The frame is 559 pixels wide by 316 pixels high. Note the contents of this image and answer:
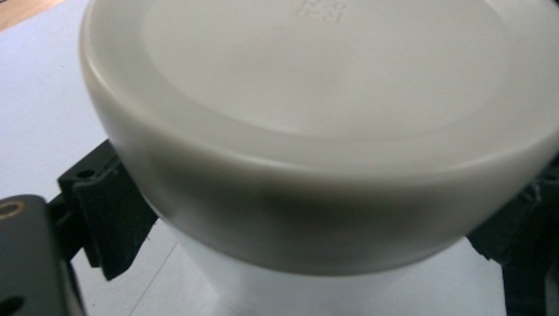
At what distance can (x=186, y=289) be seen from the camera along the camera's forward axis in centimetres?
16.7

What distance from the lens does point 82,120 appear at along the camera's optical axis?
23.9 centimetres

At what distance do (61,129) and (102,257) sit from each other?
21.2cm

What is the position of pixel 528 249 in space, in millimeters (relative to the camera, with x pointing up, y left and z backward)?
(-21, -58, -66)

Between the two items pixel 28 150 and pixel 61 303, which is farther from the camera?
pixel 28 150

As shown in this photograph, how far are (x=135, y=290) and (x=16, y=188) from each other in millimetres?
119

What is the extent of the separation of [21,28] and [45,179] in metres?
0.221

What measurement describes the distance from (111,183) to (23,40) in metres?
0.346

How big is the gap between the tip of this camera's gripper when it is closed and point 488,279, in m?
0.172

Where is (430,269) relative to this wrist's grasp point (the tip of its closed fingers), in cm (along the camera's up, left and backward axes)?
(-7.7, -9.3, -7.7)

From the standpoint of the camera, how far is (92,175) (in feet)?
0.233

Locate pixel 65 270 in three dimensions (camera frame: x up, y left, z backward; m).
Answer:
(-0.022, 0.041, -0.055)

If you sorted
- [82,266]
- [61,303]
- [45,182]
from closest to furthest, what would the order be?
[61,303] → [82,266] → [45,182]

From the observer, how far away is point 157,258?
0.579 ft

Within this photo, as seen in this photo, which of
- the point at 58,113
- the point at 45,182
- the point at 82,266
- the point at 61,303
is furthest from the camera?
the point at 58,113

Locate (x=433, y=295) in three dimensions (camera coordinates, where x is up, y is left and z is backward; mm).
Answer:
(-85, -94, -175)

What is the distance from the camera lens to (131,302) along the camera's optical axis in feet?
0.528

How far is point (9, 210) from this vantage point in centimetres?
6.8

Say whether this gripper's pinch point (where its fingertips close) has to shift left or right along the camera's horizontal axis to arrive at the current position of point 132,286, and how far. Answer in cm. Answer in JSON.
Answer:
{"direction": "left", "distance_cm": 9.1}

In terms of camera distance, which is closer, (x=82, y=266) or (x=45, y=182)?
(x=82, y=266)

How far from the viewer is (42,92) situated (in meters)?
0.254

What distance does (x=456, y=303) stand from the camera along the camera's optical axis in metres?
0.173

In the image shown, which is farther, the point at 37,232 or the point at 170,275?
the point at 170,275

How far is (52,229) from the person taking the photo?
0.062m

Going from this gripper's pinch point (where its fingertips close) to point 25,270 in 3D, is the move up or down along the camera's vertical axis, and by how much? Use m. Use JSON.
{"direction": "down", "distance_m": 0.025}

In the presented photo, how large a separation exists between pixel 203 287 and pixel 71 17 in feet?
1.137

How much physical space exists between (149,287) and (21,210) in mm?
119
